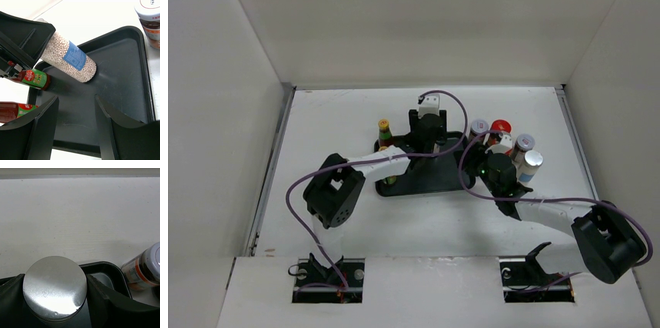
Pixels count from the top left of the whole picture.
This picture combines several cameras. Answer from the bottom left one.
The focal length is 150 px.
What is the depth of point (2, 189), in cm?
35.2
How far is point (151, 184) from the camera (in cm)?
40.5
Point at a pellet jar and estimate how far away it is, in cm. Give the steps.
Pixel: (53, 276)
Edges: (37, 261), (73, 316)
Apparent size = sqrt((73 - 37)^2 + (316 - 261)^2) = 66 px
Actual size: about 5.9 cm
Depth = focal length * actual size / apparent size = 150 * 5.9 / 66 = 13.4 cm
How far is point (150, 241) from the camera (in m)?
0.338
